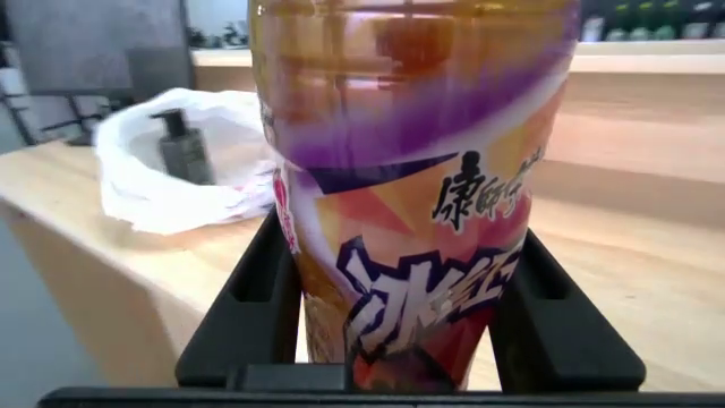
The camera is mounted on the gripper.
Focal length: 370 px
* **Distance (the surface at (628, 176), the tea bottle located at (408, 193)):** 559 millimetres
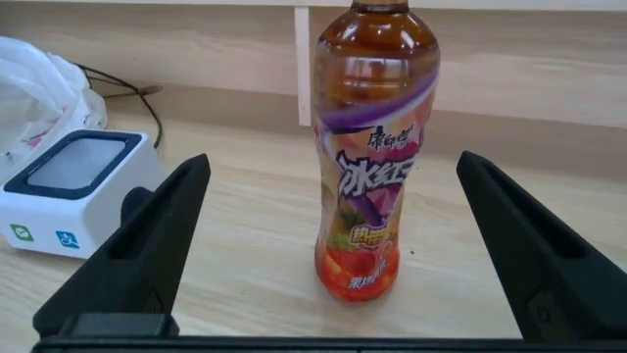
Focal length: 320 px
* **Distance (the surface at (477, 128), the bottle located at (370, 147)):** 327 millimetres
